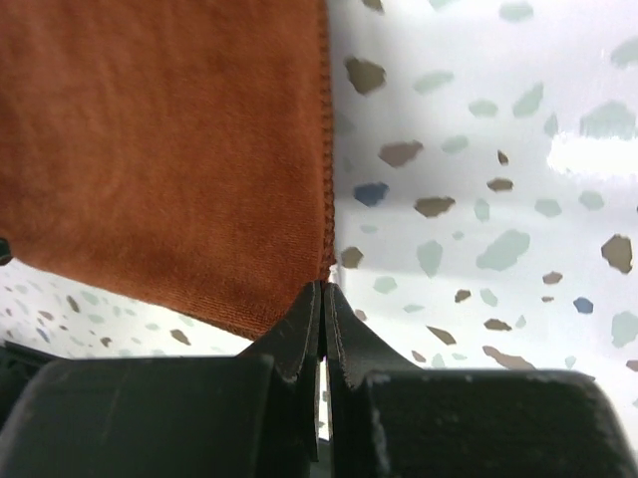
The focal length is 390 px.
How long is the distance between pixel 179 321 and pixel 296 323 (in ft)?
0.815

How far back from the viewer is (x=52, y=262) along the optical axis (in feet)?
0.909

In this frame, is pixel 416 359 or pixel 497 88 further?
pixel 416 359

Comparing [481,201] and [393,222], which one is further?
[393,222]

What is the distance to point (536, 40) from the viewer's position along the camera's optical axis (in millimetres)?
146

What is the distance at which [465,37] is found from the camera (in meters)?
0.154

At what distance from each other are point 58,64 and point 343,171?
0.603 feet

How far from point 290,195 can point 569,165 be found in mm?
127

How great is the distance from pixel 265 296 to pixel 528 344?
0.144 m

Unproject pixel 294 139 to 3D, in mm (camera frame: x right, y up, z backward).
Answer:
(-16, 52, -192)

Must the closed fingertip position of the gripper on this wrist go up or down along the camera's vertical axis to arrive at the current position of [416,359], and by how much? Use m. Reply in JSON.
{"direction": "down", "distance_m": 0.054}

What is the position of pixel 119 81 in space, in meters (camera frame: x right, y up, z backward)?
(-0.116, 0.091, -0.216)

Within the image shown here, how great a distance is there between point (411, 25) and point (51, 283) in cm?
38.8

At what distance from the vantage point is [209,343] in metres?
0.320

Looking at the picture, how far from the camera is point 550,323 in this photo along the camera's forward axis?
19.9 cm

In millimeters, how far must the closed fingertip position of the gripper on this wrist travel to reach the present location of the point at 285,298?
61

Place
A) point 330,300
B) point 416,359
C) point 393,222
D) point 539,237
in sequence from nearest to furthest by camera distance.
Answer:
1. point 330,300
2. point 539,237
3. point 393,222
4. point 416,359

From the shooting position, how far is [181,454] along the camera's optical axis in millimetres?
29

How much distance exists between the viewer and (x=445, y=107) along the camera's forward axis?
169 mm

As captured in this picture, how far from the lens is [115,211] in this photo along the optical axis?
0.254 metres

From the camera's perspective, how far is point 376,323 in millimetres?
243

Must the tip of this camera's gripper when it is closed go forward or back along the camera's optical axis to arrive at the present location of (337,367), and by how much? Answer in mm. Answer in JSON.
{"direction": "back", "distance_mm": 75}

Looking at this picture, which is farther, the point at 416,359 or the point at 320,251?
the point at 416,359

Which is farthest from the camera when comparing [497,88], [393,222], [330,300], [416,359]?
[416,359]

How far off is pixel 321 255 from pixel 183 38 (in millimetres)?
125

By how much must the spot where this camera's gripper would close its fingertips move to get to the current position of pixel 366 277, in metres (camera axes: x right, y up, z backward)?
(0.024, -0.001, -0.079)

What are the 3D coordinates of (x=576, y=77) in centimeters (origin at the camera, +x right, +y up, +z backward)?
(9.4, 6.4, -14.7)
